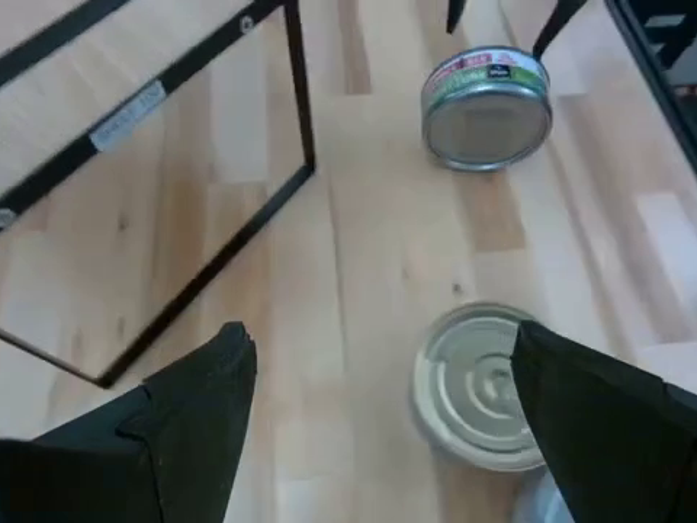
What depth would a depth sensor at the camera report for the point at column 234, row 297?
Around 29.9 centimeters.

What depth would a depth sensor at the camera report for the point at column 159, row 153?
Around 35.1 centimeters.

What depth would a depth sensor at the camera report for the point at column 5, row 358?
Around 27.8 centimeters.

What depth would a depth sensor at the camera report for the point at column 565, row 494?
Around 8.6 centimeters.

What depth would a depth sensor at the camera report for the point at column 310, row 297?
Around 30.1 centimeters.

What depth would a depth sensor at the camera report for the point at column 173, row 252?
Around 31.3 centimeters.

